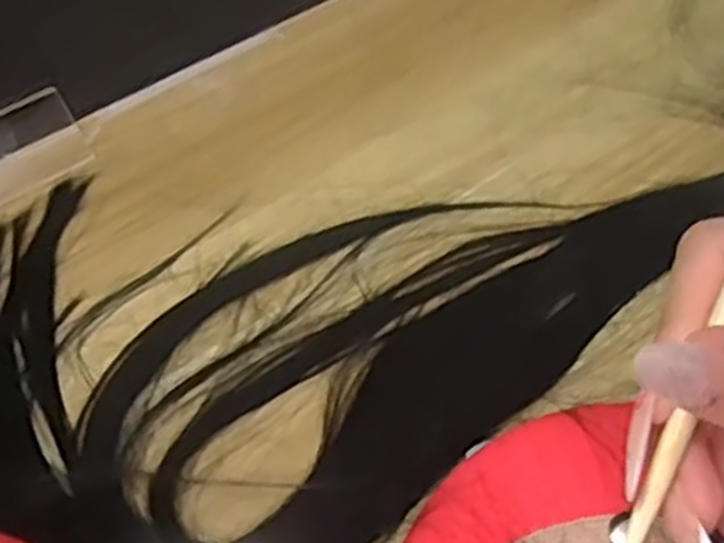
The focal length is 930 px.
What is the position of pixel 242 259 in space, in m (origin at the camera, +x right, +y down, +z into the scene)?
(-0.056, -0.006, 0.460)

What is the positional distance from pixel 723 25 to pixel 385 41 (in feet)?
0.63

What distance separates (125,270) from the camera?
467 millimetres

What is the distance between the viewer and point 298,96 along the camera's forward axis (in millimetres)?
525

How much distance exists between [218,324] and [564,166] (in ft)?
0.61

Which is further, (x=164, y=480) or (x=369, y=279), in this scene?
(x=369, y=279)

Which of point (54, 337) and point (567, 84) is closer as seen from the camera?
point (54, 337)

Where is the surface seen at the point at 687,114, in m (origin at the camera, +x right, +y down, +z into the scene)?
(0.171, -0.082, 0.472)

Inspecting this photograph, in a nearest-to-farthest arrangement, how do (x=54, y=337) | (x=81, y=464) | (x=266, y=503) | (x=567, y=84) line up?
(x=266, y=503), (x=81, y=464), (x=54, y=337), (x=567, y=84)

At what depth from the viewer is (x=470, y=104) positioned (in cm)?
50.7

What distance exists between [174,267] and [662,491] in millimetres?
318

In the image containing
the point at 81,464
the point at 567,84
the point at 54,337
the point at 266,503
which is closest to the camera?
the point at 266,503

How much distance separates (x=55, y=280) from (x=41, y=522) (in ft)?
0.42

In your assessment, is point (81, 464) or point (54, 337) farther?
point (54, 337)

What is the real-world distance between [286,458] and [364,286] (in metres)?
0.09

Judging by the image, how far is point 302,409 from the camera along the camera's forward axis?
0.40m

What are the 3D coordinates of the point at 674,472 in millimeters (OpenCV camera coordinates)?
(66, 43, 191)

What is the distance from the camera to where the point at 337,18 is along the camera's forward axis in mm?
556

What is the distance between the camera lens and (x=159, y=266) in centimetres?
46.7

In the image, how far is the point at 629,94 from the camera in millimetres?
487

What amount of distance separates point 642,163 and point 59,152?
1.025 feet

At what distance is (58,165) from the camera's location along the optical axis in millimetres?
521

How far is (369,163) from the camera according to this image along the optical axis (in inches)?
19.34
